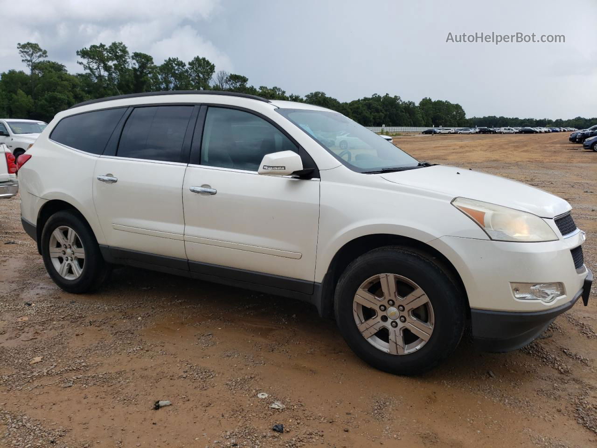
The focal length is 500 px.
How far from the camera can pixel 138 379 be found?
3264 millimetres

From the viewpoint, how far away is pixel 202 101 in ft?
13.6

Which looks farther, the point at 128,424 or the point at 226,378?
the point at 226,378

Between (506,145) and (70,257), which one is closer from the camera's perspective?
(70,257)

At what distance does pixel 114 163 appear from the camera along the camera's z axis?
4.41 metres

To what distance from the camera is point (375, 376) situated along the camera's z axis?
10.8 ft

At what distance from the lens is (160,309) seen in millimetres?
4539

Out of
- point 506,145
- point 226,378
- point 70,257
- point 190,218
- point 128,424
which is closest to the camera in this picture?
point 128,424

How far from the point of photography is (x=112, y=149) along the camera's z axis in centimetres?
451

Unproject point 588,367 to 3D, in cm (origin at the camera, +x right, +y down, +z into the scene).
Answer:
(202, 100, 346)

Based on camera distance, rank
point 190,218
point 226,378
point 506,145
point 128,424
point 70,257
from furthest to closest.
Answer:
point 506,145, point 70,257, point 190,218, point 226,378, point 128,424

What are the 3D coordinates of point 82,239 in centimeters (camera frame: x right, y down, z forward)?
(-202, 15, 464)

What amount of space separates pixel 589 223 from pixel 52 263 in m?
7.93

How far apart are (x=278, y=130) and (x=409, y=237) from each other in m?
1.31

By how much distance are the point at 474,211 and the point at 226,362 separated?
6.39 feet

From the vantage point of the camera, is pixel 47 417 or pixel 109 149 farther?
pixel 109 149

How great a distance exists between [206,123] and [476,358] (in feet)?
9.06

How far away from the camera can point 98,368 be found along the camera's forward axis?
11.2 ft

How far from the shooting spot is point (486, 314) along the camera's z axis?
2967 mm

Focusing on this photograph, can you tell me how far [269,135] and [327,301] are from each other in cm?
132

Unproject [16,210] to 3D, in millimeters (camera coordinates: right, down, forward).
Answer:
(-5645, -266, 9945)

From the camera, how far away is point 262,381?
10.6ft

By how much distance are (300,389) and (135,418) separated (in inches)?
39.2
